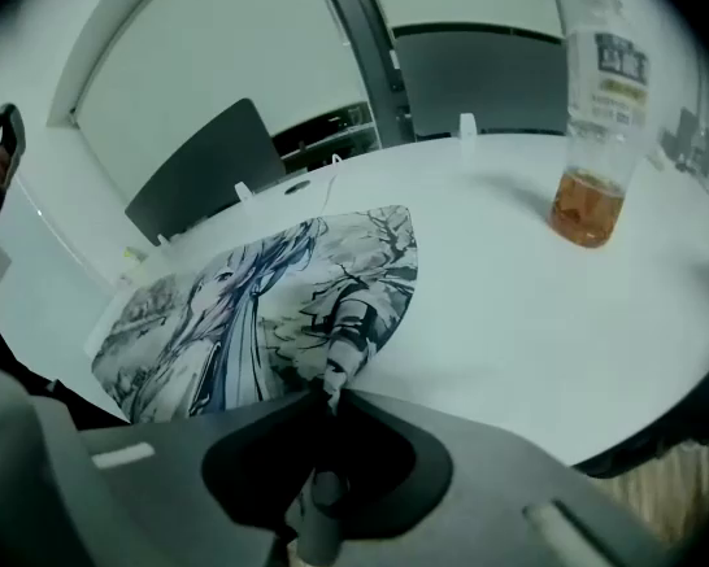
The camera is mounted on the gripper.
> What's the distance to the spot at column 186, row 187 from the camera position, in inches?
19.1 in, roughly.
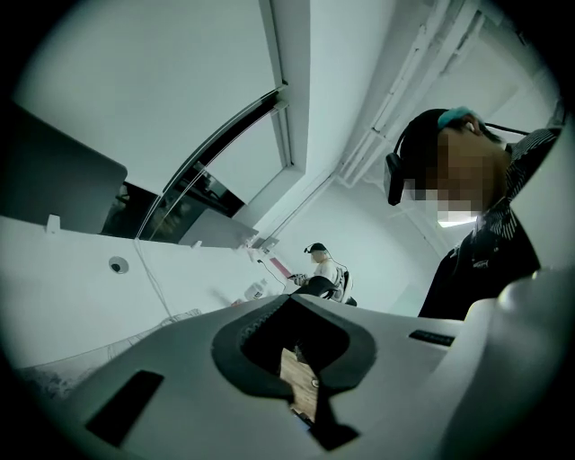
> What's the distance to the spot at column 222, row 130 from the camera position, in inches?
20.5 in, roughly.
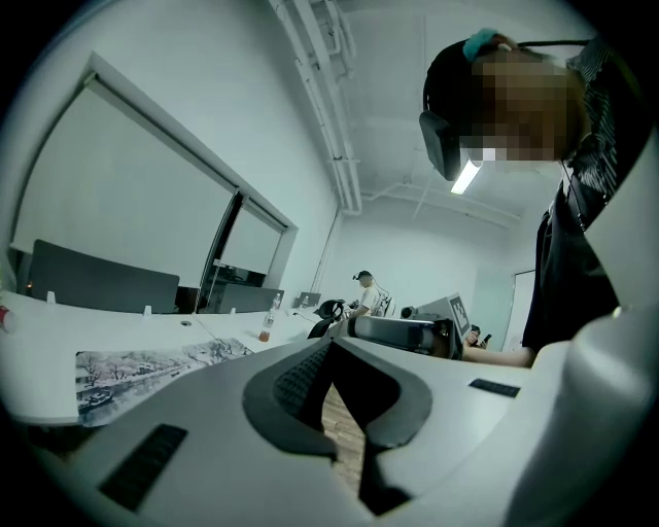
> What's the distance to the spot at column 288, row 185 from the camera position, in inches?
57.2 in, roughly.
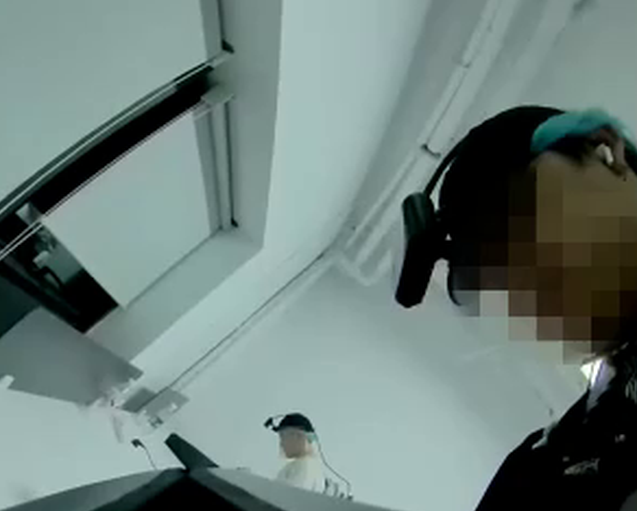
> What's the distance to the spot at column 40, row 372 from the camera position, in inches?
22.6 in, roughly.
